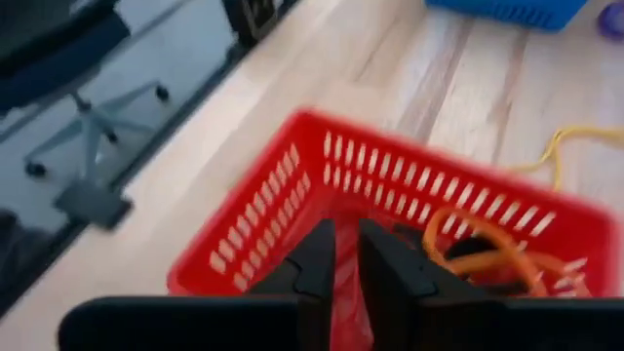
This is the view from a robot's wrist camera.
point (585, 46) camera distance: 267 mm.
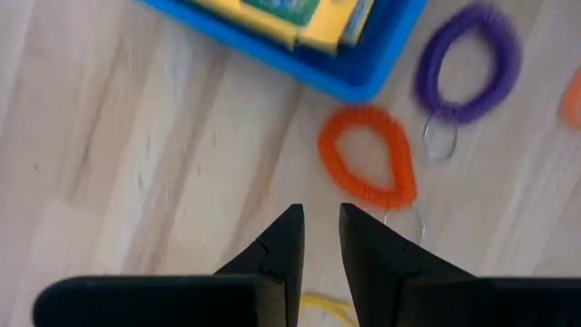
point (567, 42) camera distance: 138 mm.
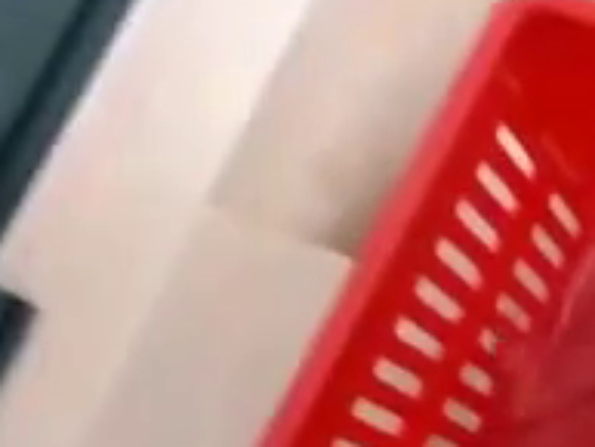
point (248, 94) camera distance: 242 mm.
